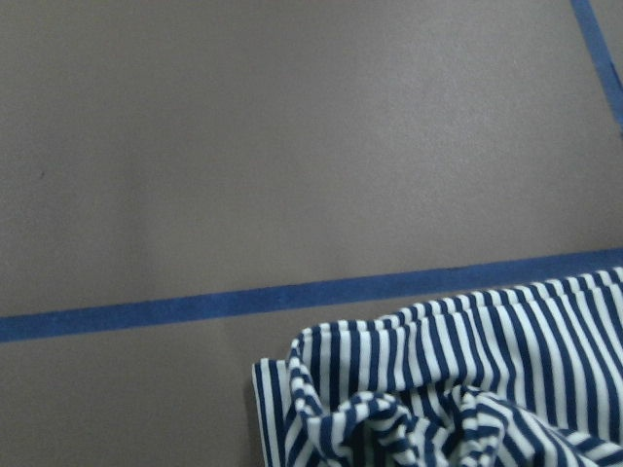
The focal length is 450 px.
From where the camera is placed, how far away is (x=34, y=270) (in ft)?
0.612

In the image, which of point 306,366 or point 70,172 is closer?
point 306,366

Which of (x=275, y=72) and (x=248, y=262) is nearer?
(x=248, y=262)

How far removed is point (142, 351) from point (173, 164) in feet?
0.264

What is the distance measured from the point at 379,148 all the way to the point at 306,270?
2.53 inches

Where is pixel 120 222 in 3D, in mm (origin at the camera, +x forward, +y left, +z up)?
(193, 82, 6)

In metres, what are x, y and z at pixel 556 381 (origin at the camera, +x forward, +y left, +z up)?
(0.167, -0.090, -0.054)

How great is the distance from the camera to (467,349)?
0.562ft

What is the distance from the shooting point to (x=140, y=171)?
0.199m

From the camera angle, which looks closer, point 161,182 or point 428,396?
point 428,396

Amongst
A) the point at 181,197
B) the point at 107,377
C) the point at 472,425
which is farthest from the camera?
the point at 181,197

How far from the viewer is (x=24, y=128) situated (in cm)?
20.5

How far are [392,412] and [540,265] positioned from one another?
0.290 ft

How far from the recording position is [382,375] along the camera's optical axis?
168 millimetres

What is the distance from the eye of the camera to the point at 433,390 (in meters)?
0.168

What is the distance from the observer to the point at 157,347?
0.583 ft

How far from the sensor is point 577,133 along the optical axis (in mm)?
203

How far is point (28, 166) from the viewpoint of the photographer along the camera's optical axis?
0.200m

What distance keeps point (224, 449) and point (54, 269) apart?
10.0cm

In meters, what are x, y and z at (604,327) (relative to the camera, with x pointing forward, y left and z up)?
(0.174, -0.113, -0.035)

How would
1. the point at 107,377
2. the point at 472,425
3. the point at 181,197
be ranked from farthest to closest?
1. the point at 181,197
2. the point at 107,377
3. the point at 472,425

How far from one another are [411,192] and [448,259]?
0.107 ft

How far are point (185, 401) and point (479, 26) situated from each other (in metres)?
0.215
